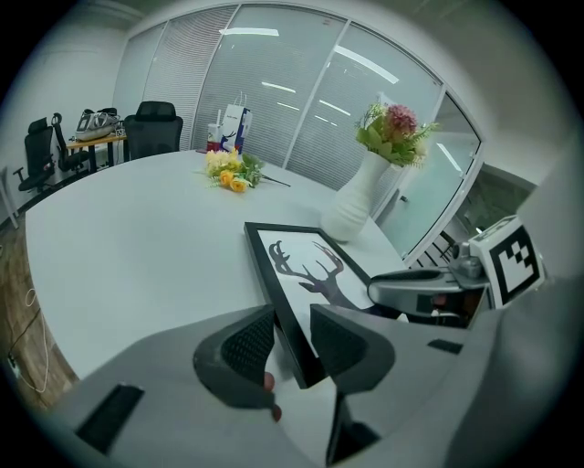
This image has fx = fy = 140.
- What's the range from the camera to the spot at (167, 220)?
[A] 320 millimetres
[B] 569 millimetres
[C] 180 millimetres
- C
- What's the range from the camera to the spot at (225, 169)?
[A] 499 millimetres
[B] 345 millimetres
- B
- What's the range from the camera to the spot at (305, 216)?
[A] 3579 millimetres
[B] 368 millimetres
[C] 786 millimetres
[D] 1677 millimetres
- B
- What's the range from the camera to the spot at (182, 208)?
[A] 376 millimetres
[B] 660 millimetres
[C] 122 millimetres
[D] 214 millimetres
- D
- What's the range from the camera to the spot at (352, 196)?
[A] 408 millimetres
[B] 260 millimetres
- B
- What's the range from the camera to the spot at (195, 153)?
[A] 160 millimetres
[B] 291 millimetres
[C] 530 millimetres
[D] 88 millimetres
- C
